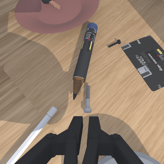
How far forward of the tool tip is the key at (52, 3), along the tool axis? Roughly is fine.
20 cm
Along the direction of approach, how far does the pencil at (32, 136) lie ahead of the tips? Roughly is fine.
2 cm
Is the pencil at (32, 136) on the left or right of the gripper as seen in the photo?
left
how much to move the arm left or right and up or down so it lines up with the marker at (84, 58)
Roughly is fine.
left 1 cm, up 4 cm
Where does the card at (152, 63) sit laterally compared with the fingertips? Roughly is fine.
right 9 cm
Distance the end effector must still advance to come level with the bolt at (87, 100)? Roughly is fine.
5 cm
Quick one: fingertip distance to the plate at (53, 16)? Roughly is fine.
22 cm
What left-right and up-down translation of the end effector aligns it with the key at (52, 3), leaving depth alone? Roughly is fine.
left 8 cm, up 12 cm
